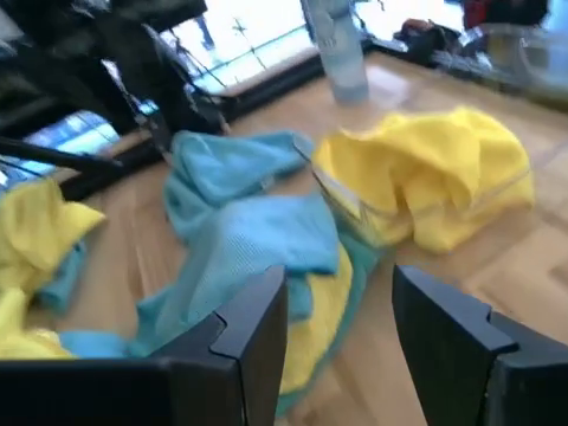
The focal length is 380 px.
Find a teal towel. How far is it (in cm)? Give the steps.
Position in the image: (56, 294)
Edge pixels: (47, 307), (84, 260)
Size in the image = √((84 - 47)² + (307 - 260)²) = 60 px
Real size ≈ 6.7 cm
Distance from the camera = focal length · real size / size in the image = 380 · 6.7 / 60 = 42.4 cm
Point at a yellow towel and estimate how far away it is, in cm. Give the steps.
Position in the image: (426, 165)
Edge pixels: (340, 208), (523, 148)
Size in the image = √((523 - 340)² + (208 - 148)²) = 193 px
Real size ≈ 17.3 cm
Distance from the camera = focal length · real size / size in the image = 380 · 17.3 / 193 = 34.1 cm
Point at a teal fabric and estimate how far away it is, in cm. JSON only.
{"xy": [363, 255], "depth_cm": 31.6}
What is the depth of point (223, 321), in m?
0.07
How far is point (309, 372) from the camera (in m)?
0.28
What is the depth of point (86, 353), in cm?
32.8
